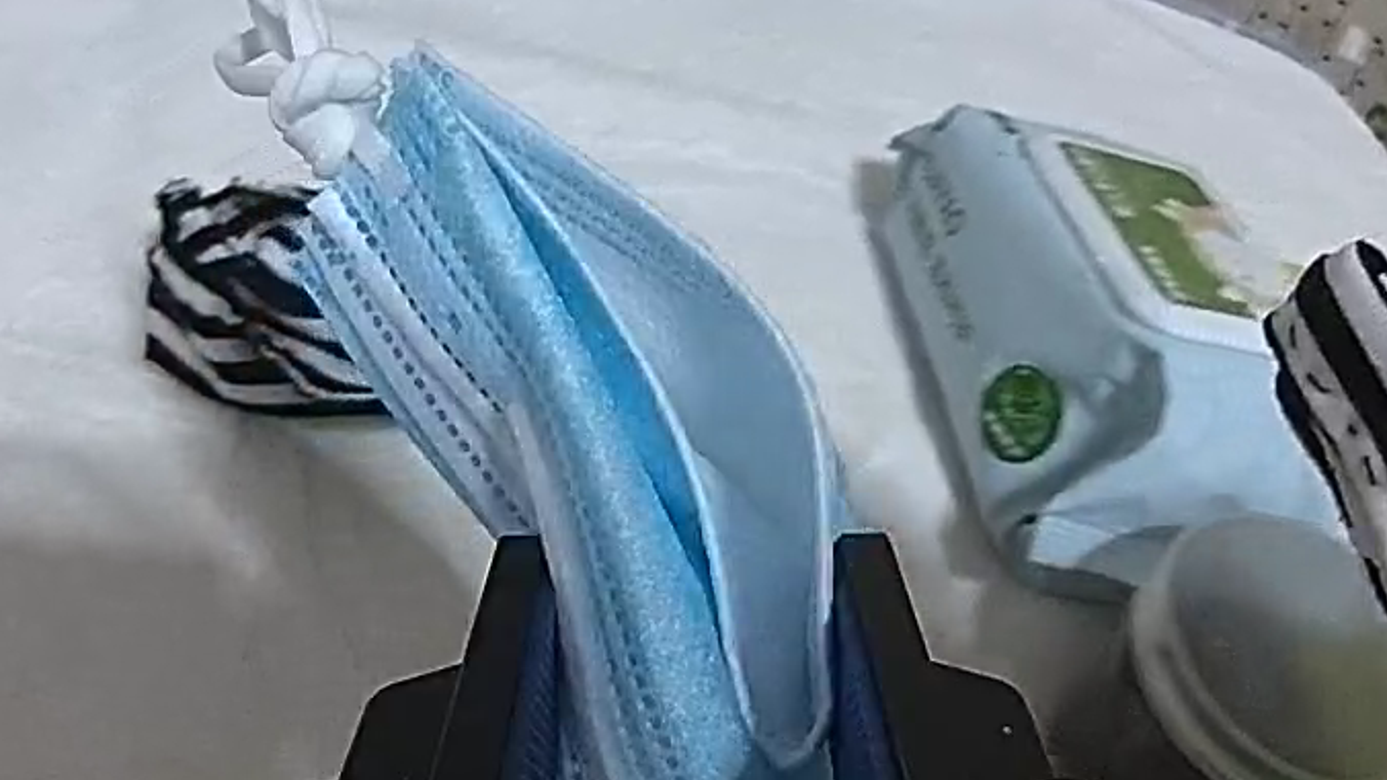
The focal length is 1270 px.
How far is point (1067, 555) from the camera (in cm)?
26.0
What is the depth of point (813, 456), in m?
0.117
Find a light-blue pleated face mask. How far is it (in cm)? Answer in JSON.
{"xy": [577, 366], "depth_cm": 11.3}
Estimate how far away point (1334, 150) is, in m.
0.563
